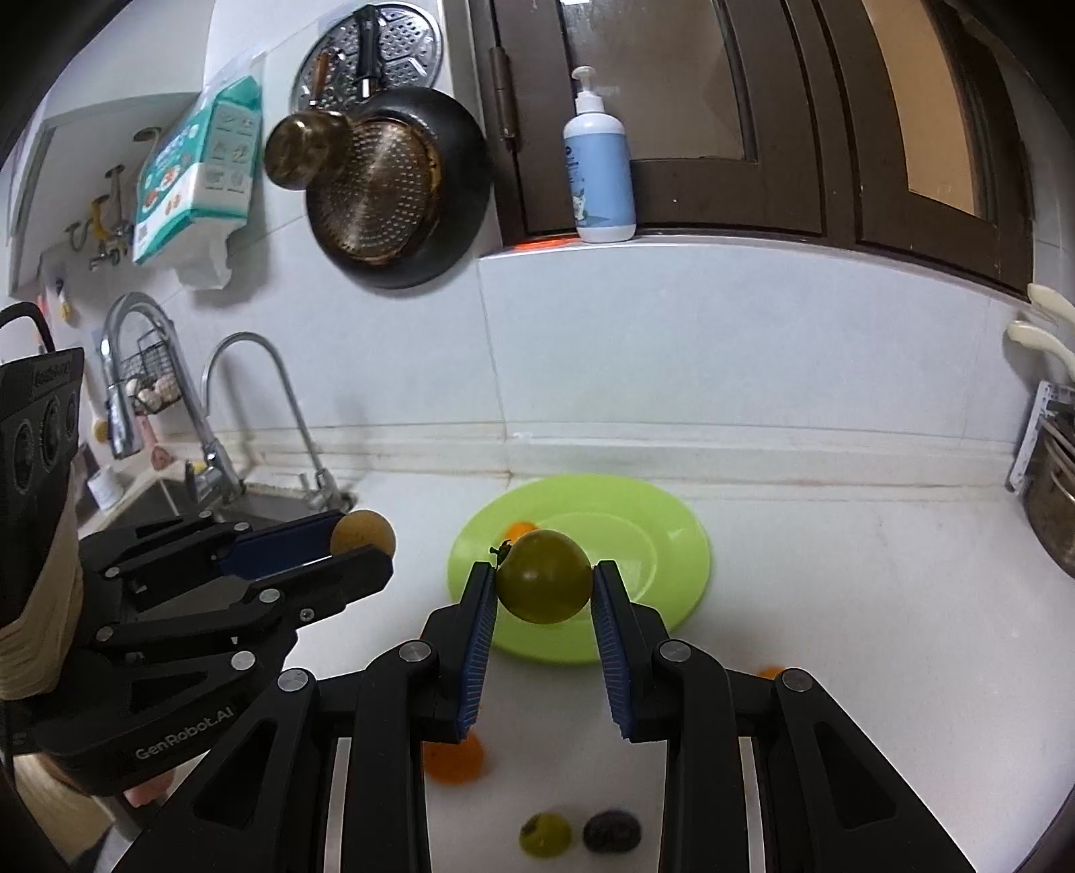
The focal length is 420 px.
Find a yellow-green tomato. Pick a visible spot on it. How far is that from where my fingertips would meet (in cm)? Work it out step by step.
Where the fingertips would meet: pixel (546, 576), depth ≈ 12.9 cm
Yellow-green tomato: pixel (546, 577), depth ≈ 11.0 cm
Ahead = object depth - fingertip depth = 11.0 - 12.9 = -1.9 cm
Right of the fingertips ≈ 0.0 cm
Down from the fingertips ≈ -0.5 cm
Total distance = √(ahead² + right² + down²) = √((-1.9)² + 0.0² + (-0.5)²) = 2.0 cm
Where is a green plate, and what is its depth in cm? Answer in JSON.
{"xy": [629, 522], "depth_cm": 37.6}
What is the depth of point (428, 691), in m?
0.066
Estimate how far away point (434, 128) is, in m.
0.268
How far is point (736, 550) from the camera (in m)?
0.332
